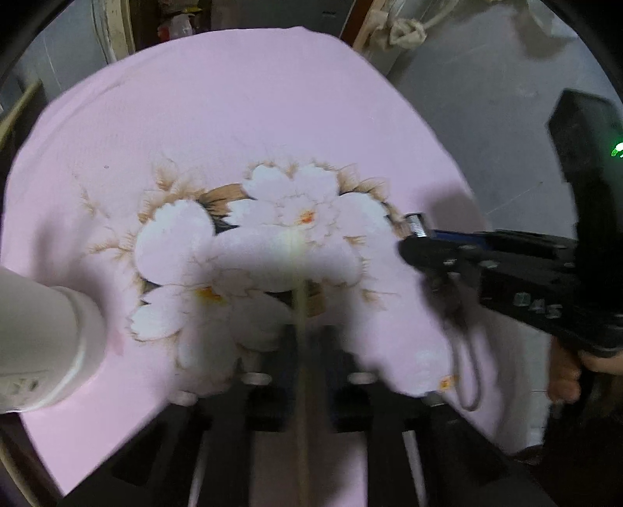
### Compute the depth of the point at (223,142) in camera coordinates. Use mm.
142

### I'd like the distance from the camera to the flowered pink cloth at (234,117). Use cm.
15

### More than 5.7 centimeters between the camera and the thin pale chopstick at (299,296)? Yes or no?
yes

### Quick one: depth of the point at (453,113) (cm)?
48

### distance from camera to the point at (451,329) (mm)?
145

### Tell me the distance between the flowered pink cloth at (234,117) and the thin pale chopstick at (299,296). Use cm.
14

